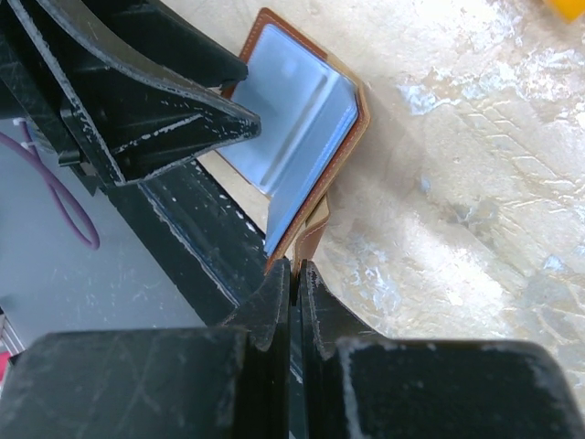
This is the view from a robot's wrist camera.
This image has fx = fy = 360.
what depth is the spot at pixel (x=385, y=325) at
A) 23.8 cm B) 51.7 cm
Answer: A) 23.8 cm
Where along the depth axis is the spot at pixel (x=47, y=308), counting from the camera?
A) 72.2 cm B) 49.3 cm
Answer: B) 49.3 cm
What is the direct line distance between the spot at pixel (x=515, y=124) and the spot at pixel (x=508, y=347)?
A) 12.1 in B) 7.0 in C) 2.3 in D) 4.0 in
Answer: B) 7.0 in
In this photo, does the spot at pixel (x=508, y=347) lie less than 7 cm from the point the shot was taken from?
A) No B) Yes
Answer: B) Yes
